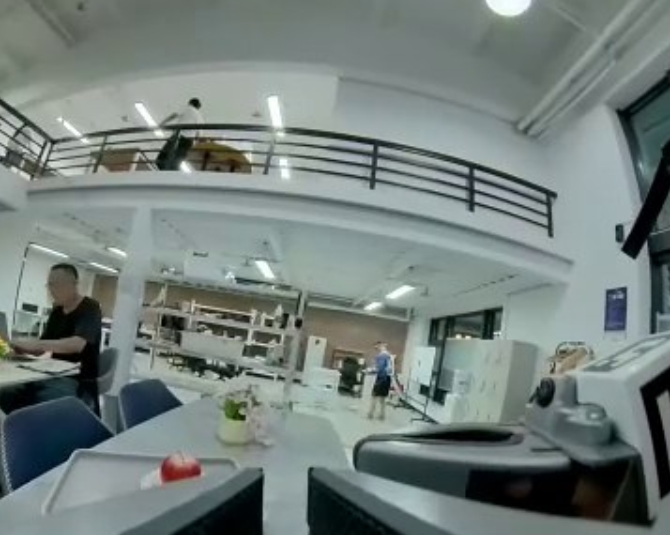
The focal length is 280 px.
How far back from the lens is the surface at (60, 205) in m? Number only.
=> 2.92
What's the depth of the surface at (263, 258) in this frame in m? Number only.
=> 4.82
the depth at the apple in m? Number only.
=> 0.38
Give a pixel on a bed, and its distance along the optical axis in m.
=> Not in this picture
